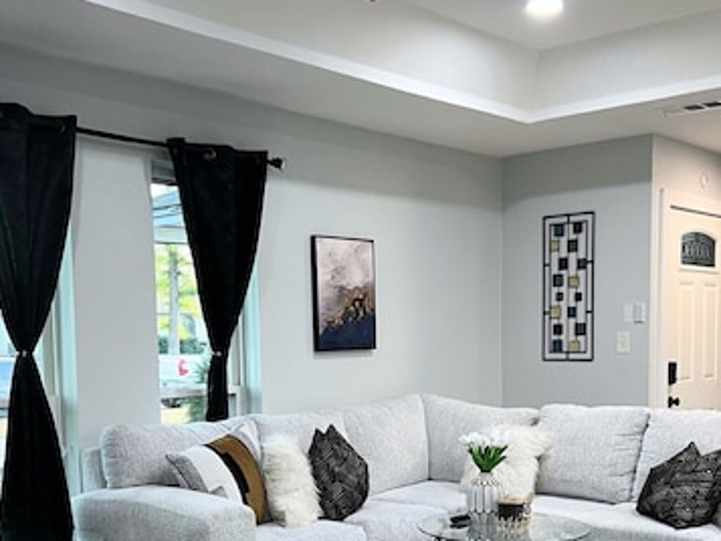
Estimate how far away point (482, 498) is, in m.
3.88
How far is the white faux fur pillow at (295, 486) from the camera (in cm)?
405.1
